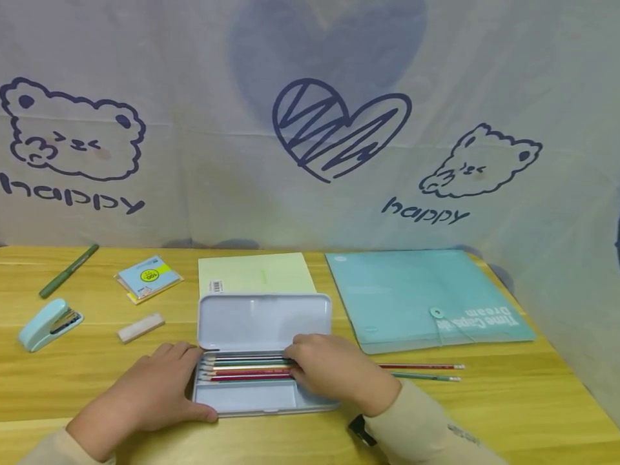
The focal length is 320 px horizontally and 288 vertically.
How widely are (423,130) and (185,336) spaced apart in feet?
1.591

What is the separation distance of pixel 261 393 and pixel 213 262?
272 millimetres

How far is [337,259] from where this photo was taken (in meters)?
0.680

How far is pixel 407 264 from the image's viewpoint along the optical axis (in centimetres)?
70.7

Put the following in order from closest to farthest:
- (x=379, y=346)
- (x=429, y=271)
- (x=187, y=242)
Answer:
(x=379, y=346) → (x=187, y=242) → (x=429, y=271)

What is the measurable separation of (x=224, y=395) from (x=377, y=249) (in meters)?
0.445

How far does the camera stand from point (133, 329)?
0.458 metres

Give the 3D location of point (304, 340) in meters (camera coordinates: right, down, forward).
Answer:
(-0.007, 0.158, 0.429)

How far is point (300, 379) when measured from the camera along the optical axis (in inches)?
16.96

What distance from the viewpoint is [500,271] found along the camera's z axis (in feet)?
2.460

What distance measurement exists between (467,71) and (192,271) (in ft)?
1.753

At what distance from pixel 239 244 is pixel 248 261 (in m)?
0.046

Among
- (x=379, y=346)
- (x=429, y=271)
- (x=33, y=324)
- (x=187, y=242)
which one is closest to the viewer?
(x=33, y=324)

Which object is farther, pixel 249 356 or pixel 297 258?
pixel 297 258

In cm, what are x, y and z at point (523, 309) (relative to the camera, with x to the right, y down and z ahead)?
(41.0, 16.5, 68.0)

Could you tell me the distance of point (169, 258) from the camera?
59.4cm

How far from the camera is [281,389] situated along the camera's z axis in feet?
1.484

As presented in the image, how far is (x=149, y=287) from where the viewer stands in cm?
52.7

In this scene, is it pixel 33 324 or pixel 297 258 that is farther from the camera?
pixel 297 258

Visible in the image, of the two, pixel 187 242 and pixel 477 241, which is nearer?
pixel 187 242

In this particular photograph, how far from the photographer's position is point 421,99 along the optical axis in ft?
1.464

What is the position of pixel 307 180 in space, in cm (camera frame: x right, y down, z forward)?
(-0.5, -9.3, 52.9)

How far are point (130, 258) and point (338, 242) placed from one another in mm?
408
